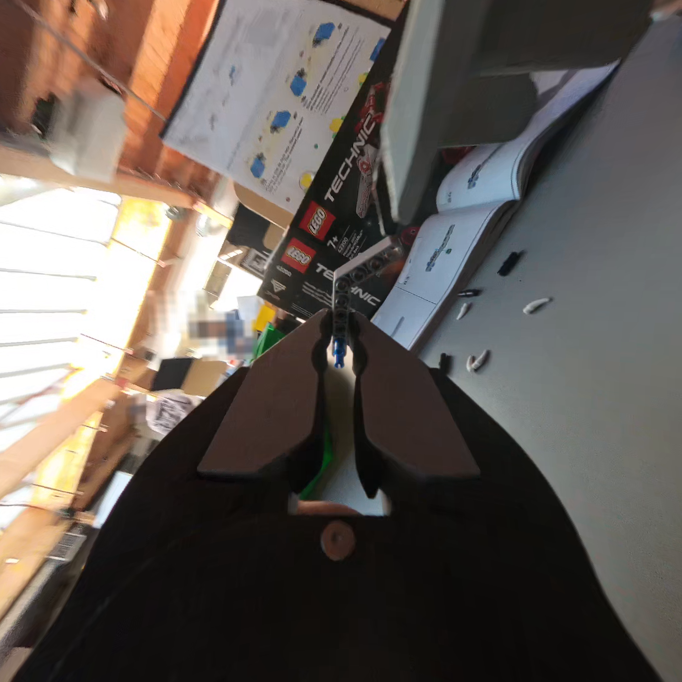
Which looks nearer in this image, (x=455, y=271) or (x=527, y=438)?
(x=527, y=438)

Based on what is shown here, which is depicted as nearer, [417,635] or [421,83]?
[417,635]

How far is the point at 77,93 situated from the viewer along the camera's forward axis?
7.286ft

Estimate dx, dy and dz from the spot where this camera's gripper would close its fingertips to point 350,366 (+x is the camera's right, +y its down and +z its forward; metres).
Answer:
(0.012, 0.047, 0.209)

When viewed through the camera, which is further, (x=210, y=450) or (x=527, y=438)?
(x=527, y=438)

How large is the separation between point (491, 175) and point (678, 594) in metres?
0.254

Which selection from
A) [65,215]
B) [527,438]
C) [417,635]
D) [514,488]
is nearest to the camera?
[417,635]

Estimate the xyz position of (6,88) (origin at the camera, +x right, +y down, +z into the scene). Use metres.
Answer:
(-2.664, -2.007, 2.279)

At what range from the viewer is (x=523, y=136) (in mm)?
218

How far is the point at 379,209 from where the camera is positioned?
0.131 m

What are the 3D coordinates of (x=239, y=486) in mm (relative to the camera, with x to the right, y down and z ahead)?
(-22, 32, 62)

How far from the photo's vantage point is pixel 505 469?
0.065 metres

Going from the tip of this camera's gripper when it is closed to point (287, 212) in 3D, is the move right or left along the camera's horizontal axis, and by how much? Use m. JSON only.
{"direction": "left", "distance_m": 0.083}

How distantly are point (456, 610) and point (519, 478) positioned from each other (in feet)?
0.106

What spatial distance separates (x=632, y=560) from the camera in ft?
0.281

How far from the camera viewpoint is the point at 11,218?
4.262 metres

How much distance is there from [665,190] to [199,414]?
0.682ft

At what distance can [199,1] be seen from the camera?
397.1 cm

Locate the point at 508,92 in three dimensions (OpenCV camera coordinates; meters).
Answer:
(0.068, -0.101, 0.116)

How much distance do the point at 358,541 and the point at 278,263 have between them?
0.308m

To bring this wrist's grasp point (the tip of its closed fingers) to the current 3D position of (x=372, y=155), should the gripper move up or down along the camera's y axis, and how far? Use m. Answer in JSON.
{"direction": "up", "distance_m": 0.176}

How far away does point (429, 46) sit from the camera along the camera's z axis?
0.069 metres

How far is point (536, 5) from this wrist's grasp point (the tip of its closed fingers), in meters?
0.117

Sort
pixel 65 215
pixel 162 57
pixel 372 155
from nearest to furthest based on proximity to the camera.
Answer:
pixel 372 155
pixel 162 57
pixel 65 215

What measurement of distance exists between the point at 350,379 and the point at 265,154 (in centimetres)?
38.2

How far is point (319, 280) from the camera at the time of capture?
1.098ft

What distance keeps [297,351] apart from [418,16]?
95 millimetres
